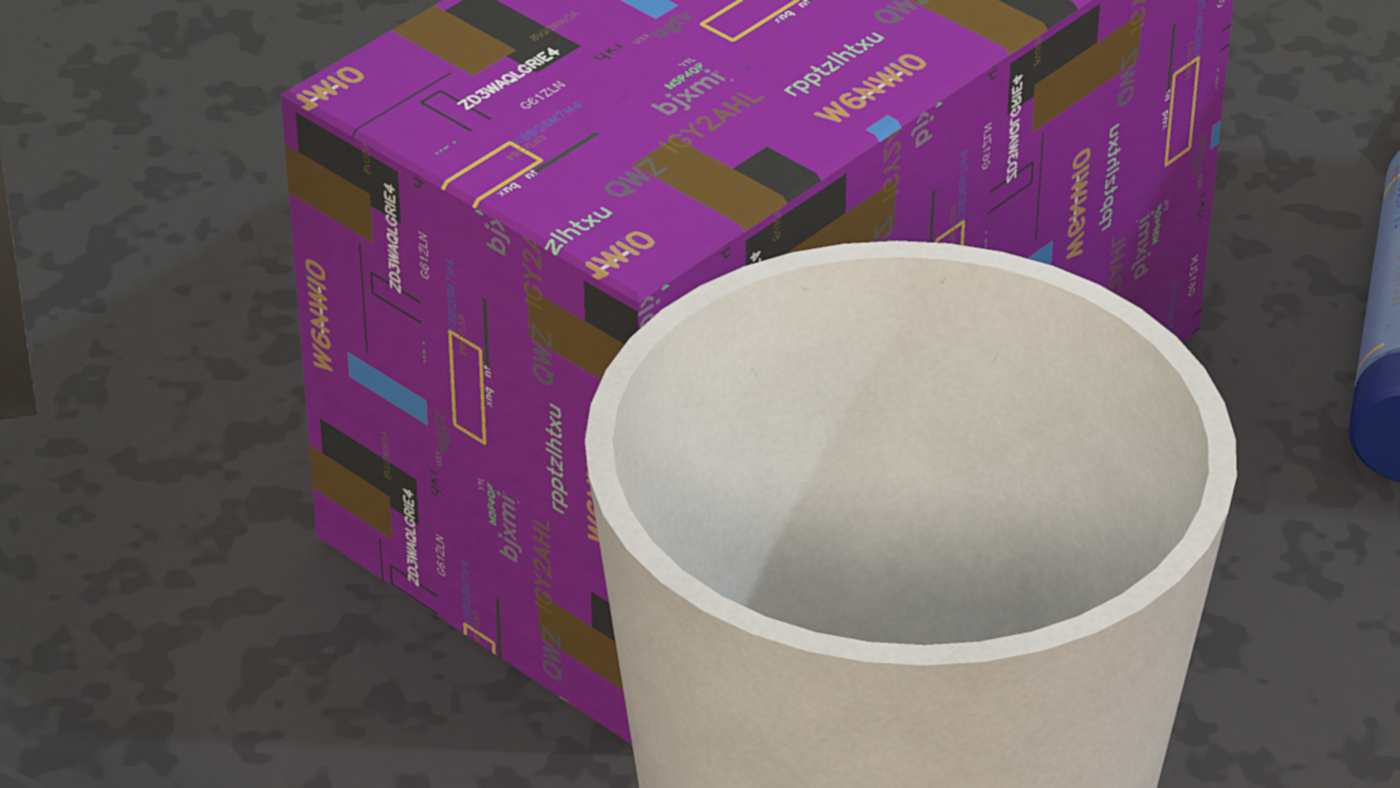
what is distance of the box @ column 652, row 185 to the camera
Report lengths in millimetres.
514 mm

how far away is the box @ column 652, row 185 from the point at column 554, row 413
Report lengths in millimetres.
33 mm

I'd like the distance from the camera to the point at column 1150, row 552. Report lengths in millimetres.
462 mm

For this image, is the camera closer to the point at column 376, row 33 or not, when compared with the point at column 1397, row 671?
no

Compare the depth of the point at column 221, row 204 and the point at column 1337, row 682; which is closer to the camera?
the point at column 1337, row 682

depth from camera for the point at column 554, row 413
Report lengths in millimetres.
522 mm

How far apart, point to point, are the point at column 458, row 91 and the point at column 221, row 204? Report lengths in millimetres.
123 mm

